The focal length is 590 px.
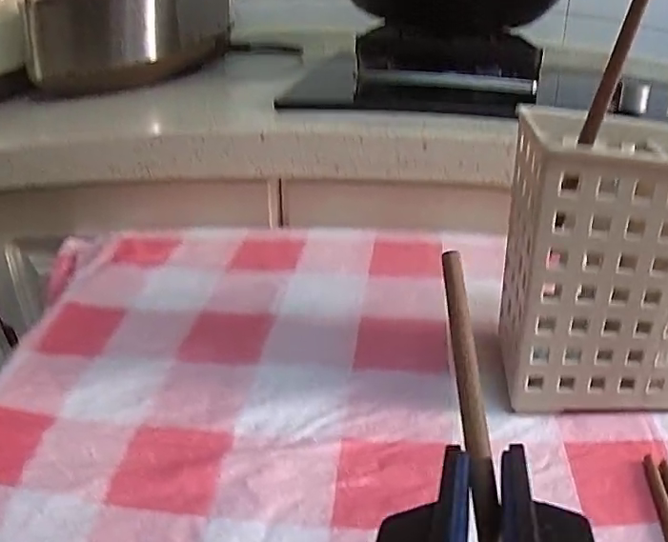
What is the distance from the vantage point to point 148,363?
14.00 inches

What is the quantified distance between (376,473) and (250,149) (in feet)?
0.971

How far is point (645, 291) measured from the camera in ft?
0.822

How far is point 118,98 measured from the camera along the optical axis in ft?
2.197

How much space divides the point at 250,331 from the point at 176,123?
0.233 metres

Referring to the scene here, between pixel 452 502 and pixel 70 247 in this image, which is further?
pixel 70 247

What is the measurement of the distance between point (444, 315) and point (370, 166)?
14.3 centimetres

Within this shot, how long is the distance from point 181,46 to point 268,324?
0.510 meters

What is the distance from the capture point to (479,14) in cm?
61.2

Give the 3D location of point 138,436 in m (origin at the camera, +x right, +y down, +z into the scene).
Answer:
(-0.108, 0.084, 0.296)

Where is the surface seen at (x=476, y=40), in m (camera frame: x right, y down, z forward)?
(0.155, -0.273, 0.642)

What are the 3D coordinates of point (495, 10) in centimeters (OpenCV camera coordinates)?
(16.8, -30.1, 60.7)

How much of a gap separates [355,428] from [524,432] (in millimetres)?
88

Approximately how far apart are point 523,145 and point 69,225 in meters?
0.452

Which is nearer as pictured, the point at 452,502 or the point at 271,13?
the point at 452,502

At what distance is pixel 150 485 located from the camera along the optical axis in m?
0.265

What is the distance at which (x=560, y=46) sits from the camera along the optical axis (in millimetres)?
939

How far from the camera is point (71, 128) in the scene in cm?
54.4

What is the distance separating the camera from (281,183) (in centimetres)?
51.0

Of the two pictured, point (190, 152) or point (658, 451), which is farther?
point (190, 152)

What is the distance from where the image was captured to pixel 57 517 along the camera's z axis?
0.246 metres

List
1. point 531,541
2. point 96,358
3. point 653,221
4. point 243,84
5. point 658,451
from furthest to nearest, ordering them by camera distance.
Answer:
point 243,84 > point 96,358 > point 658,451 > point 653,221 > point 531,541

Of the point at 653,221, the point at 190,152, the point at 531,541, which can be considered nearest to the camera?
the point at 531,541
